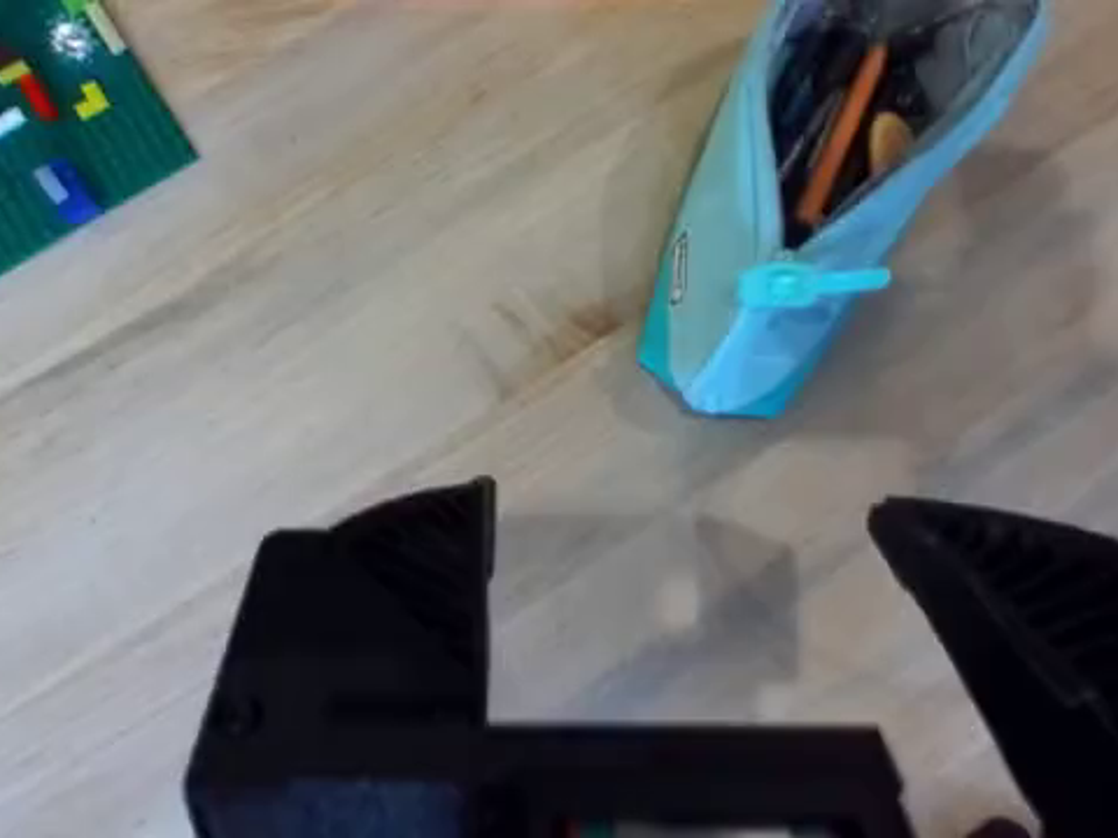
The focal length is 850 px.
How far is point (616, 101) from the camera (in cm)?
45.2
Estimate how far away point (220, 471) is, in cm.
41.9
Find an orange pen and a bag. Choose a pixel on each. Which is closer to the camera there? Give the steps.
Orange pen: at (874, 61), depth ≈ 41.9 cm
Bag: at (751, 303), depth ≈ 33.6 cm
Comparison: 33.6 < 41.9
Closer to the camera: bag
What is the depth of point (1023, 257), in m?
0.435
